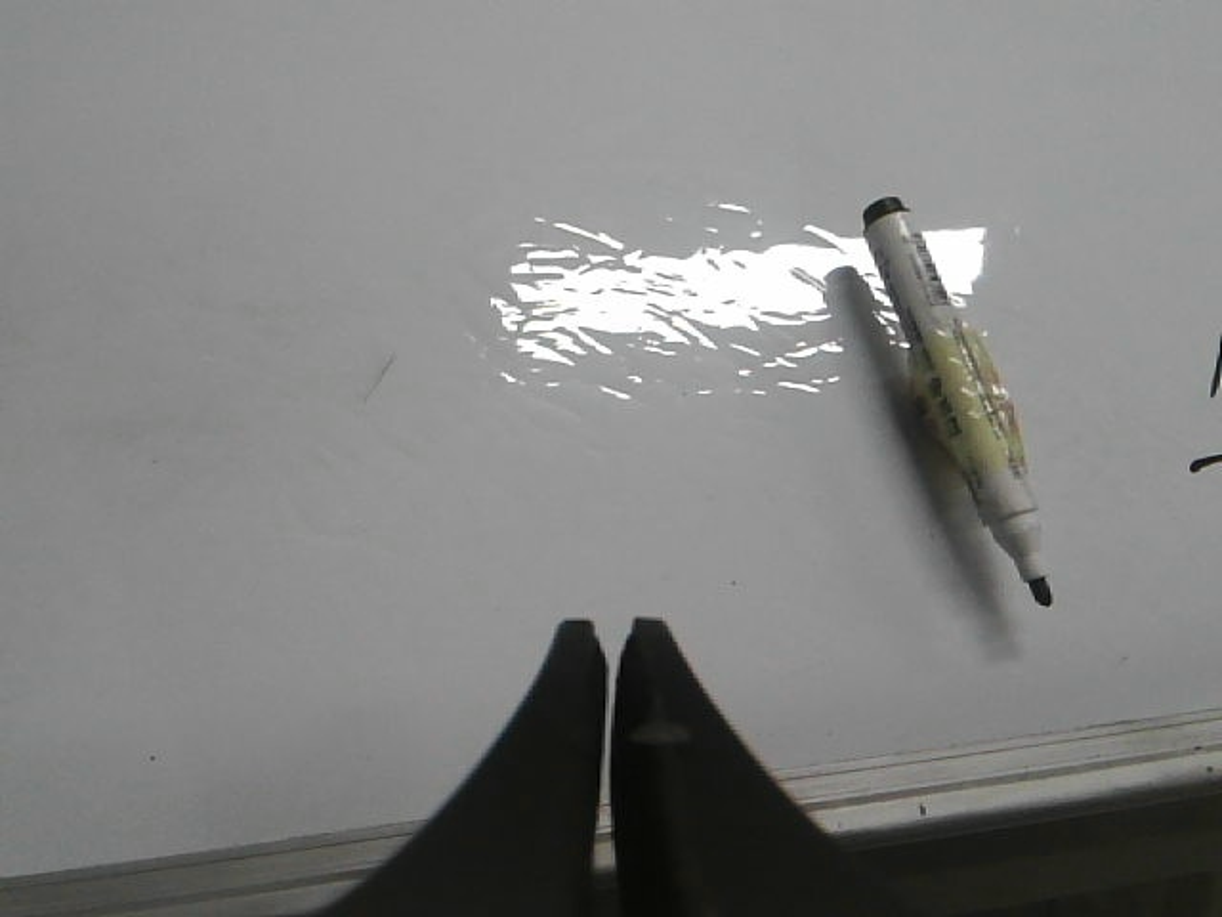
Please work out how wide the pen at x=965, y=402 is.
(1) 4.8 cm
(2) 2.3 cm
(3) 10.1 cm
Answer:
2
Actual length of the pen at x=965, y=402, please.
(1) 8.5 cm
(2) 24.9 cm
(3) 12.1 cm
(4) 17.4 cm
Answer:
3
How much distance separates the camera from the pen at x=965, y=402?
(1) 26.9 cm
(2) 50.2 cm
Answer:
1
